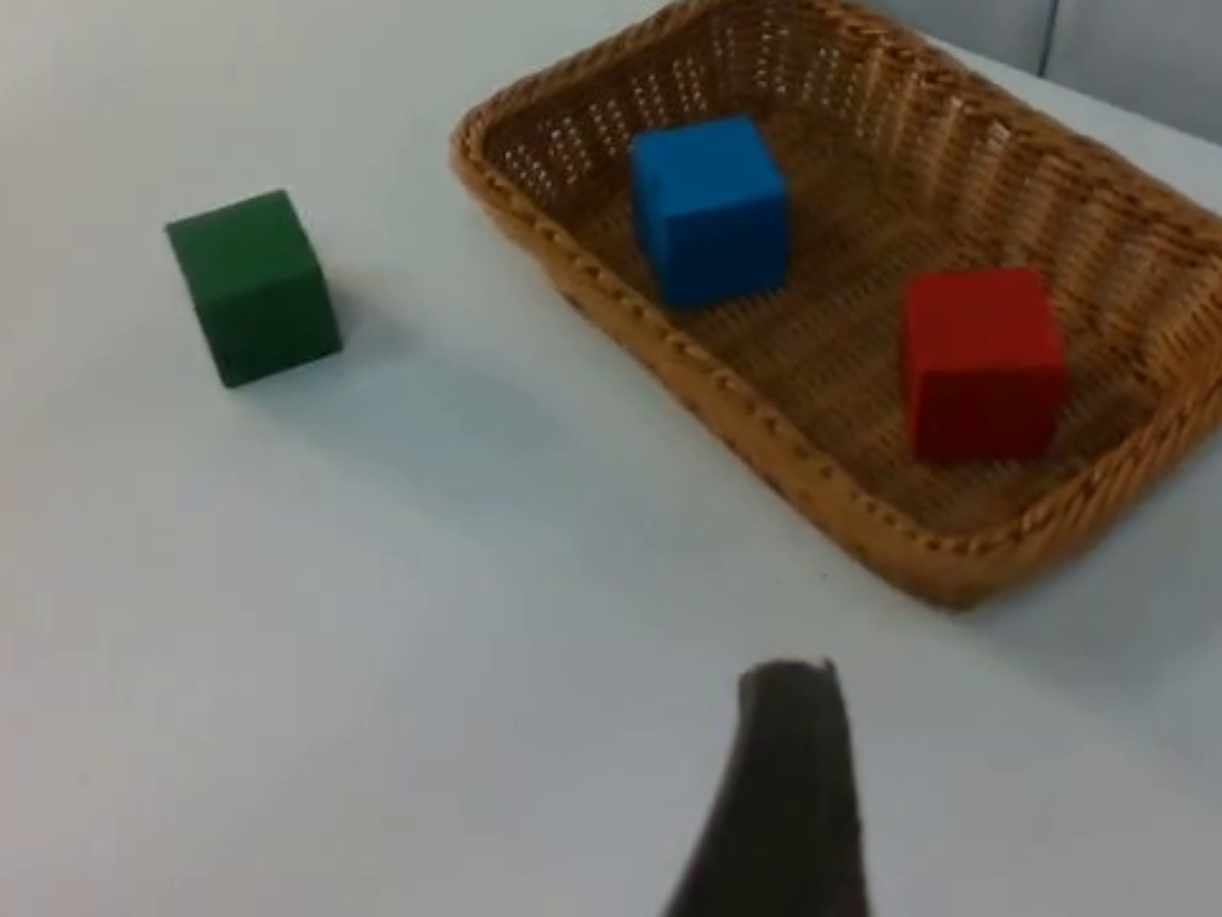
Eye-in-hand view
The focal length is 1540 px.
Q1. Counting the green cube near (252, 285) and the red cube near (981, 367), how many lie further right in the image than the red cube near (981, 367): none or one?
A1. none

Q2. Is the horizontal gap from the red cube near (981, 367) to the right edge bigger than half the image width?
A2. no

